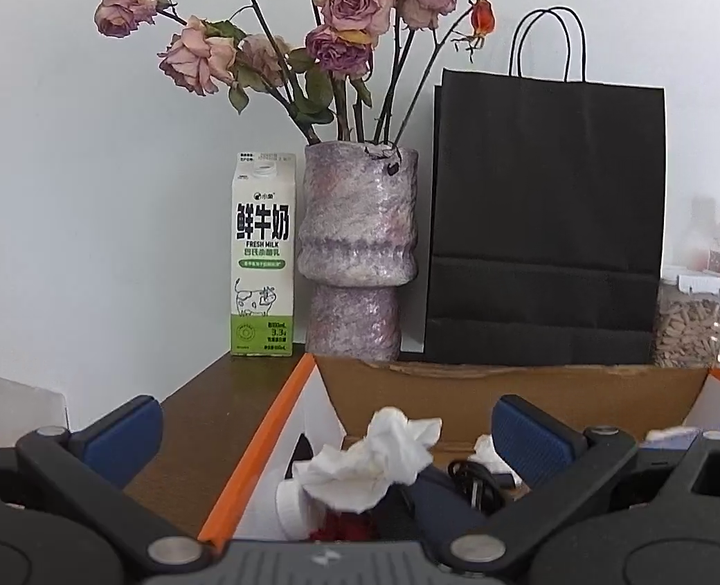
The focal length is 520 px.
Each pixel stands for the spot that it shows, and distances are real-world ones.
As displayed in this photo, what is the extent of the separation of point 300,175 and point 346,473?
1.449ft

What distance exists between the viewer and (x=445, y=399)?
0.37m

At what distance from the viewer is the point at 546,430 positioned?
11.2 cm

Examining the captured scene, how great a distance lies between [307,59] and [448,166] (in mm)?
186

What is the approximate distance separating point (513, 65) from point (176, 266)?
526mm

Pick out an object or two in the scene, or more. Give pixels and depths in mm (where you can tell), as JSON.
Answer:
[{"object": "black cable", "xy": [478, 481]}, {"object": "milk carton", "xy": [262, 253], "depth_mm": 574}, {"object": "black paper bag", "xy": [544, 218], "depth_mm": 517}, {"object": "open cardboard box", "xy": [505, 385]}]

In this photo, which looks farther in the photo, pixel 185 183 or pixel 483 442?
pixel 185 183

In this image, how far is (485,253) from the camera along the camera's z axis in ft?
1.73

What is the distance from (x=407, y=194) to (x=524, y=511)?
0.49m

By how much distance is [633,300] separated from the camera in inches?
19.82

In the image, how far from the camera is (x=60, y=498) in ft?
0.23

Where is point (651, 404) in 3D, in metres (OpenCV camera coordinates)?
(0.233, 0.090, 0.359)

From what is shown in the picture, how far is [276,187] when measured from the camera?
565 millimetres

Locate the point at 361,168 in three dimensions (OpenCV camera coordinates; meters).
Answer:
(0.002, -0.126, 0.516)

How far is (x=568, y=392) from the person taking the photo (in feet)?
1.19

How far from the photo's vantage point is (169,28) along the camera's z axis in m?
0.64

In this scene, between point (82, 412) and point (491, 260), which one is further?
point (82, 412)

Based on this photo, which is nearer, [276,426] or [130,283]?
[276,426]
